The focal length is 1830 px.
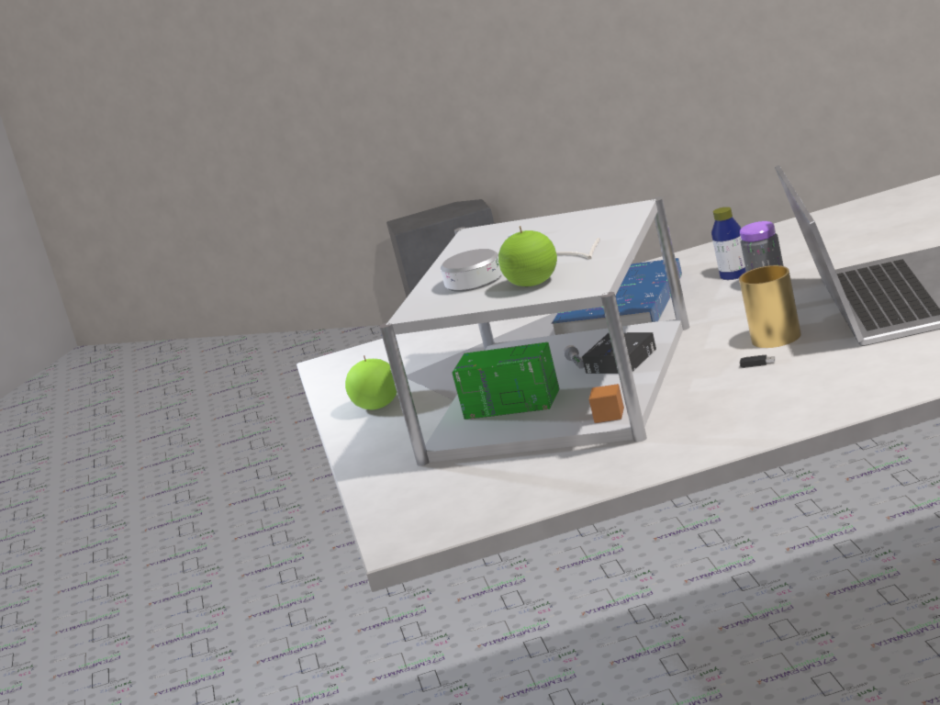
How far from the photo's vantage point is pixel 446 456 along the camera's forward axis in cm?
259.4

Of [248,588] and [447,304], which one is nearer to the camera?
[447,304]

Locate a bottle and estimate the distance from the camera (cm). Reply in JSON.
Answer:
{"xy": [727, 244], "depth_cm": 299.2}

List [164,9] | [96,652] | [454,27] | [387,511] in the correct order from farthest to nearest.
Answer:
[164,9] > [454,27] > [96,652] > [387,511]

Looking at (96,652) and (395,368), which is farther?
(96,652)

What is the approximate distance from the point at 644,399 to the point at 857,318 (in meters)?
0.358

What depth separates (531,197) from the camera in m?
5.742

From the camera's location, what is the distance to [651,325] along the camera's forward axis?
285.8 centimetres

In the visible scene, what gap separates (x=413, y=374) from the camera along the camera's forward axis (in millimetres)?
2953

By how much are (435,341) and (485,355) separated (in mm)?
410

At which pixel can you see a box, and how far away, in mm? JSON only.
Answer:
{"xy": [604, 354], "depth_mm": 2706}

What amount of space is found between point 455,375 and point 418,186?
129.96 inches

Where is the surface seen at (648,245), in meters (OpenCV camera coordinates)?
(0.549, -0.329, 5.640)

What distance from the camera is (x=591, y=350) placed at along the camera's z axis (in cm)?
273.6

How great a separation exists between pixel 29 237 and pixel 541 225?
13.687 feet

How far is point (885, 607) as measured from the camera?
3730mm

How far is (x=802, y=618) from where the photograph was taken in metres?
3.767

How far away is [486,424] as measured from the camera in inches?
103.99

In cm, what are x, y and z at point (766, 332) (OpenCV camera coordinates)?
(43.6, -2.9, 269.2)
